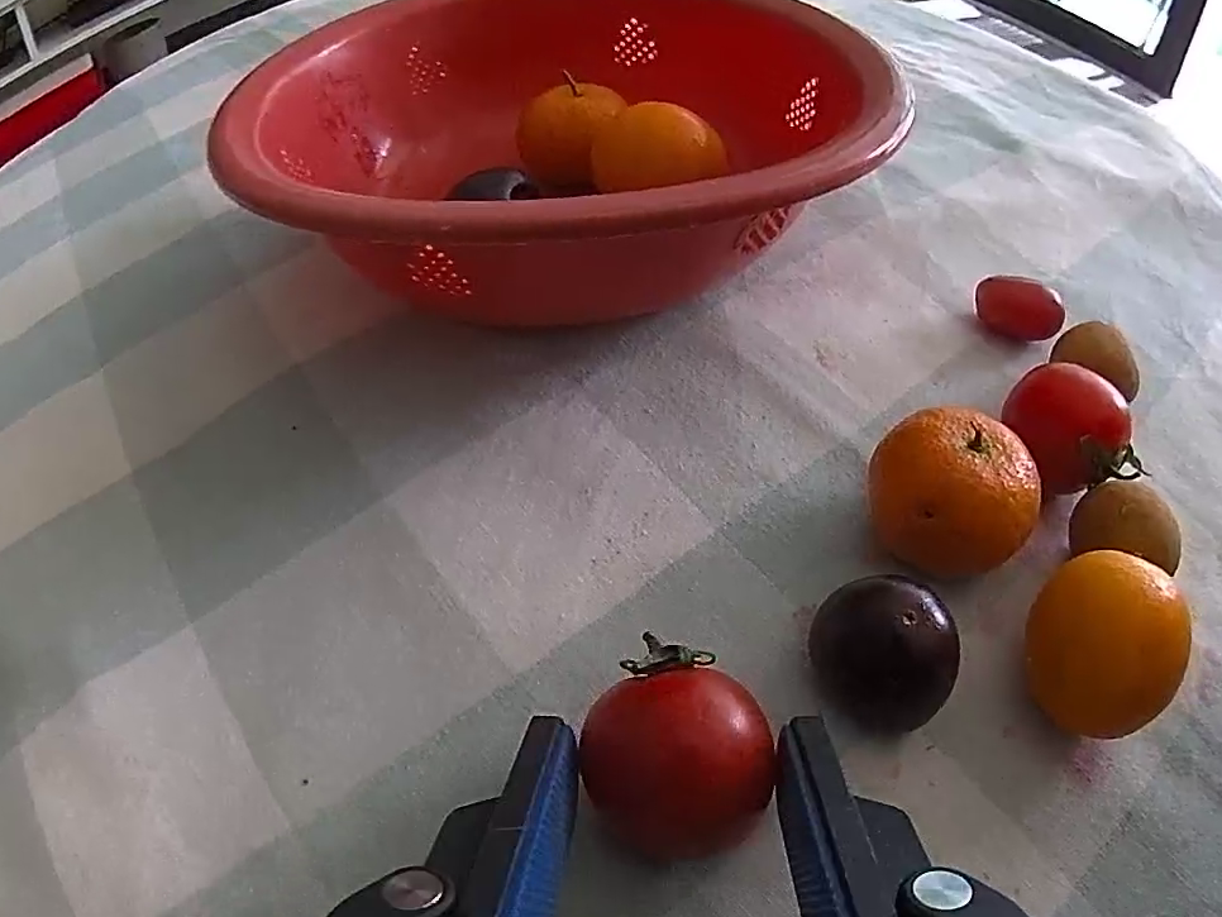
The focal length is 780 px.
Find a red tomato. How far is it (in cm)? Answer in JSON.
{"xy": [673, 746], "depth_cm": 10.7}
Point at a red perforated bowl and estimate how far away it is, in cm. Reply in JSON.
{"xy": [351, 135], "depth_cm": 21.8}
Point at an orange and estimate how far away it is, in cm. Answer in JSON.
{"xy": [1110, 620], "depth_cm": 12.8}
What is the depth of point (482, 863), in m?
0.085
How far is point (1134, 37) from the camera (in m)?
1.576
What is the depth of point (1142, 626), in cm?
12.6
